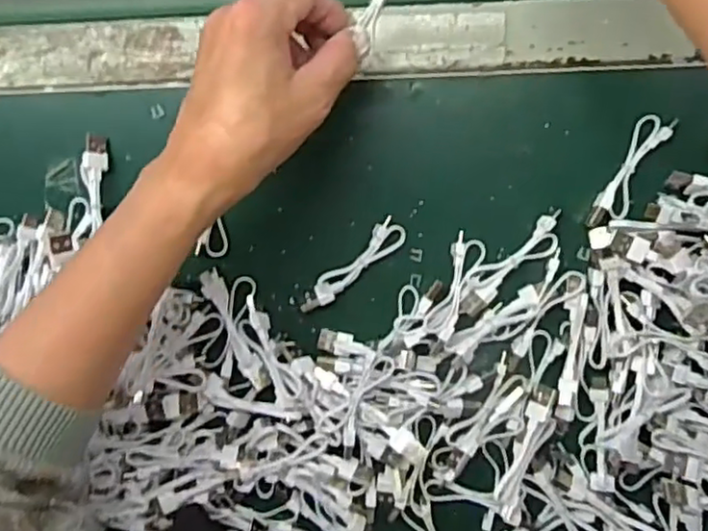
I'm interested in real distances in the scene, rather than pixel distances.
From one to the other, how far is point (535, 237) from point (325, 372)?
15.3 centimetres

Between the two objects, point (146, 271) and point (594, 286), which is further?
point (594, 286)

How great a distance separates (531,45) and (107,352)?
29.8 cm

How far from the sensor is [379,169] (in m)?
0.408

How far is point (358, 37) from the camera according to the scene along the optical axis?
0.347m

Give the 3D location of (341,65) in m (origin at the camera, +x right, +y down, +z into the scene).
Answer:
(-0.006, -0.101, 0.334)

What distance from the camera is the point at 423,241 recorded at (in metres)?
0.411

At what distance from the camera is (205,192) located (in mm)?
304

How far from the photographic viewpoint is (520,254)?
0.400m

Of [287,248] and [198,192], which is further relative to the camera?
[287,248]

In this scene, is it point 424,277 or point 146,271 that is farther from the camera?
point 424,277

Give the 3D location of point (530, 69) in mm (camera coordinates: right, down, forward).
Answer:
(107, -119, 399)

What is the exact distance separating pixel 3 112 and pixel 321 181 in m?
0.205

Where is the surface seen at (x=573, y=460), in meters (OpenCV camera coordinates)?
(0.138, 0.122, 0.413)

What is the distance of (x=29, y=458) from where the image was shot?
0.303 metres

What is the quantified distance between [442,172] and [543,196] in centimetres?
6.4

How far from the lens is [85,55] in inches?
16.55

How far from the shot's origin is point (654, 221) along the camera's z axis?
0.385 meters

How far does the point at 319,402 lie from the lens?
16.11 inches

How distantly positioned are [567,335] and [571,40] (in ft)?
0.587

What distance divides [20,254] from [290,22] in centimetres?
23.0
